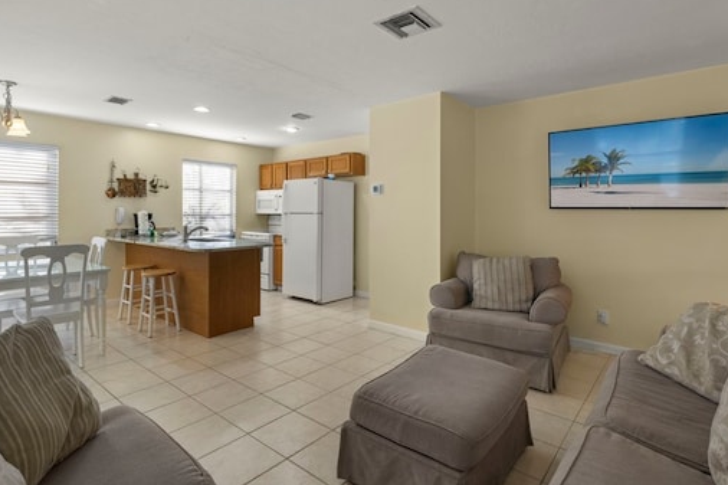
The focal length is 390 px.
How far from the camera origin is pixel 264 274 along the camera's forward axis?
21.3 ft

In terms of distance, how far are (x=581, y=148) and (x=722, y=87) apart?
1.05m

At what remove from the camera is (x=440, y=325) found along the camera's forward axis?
132 inches

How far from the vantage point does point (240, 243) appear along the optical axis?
4305mm

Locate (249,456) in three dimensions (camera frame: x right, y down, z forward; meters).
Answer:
(-0.63, 1.16, 2.12)

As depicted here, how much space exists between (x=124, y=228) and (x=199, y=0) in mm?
4231

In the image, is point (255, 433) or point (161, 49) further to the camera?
point (161, 49)

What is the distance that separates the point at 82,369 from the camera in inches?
125

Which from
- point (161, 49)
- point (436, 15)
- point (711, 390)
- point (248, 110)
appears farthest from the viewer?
point (248, 110)

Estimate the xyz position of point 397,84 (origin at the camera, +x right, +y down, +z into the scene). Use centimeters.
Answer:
(31, -148, 354)

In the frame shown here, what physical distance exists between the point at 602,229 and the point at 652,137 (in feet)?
2.92

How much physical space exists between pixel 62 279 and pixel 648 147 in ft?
16.8

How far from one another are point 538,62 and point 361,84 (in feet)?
4.88

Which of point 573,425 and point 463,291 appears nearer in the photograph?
point 573,425

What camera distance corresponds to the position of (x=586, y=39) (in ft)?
8.74

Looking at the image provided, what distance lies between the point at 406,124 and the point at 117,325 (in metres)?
4.01

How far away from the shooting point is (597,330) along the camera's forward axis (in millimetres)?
3811

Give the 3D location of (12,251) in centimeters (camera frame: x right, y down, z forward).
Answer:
(-411, 9, 437)

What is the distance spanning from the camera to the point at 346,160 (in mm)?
5798

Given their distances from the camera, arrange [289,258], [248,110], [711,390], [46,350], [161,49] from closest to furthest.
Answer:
[46,350] → [711,390] → [161,49] → [248,110] → [289,258]

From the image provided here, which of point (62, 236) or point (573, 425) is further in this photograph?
point (62, 236)

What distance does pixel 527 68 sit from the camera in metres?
3.19

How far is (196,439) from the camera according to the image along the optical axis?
7.39 ft
